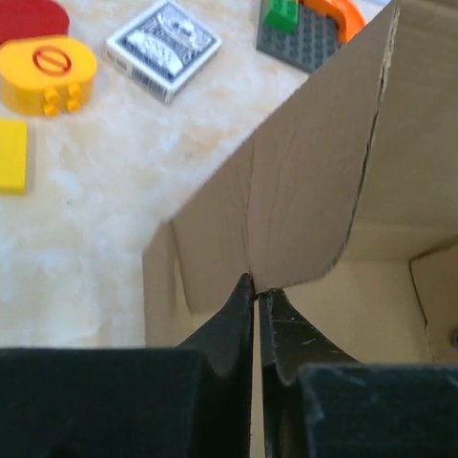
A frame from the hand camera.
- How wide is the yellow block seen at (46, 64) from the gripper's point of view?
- 0.060 metres
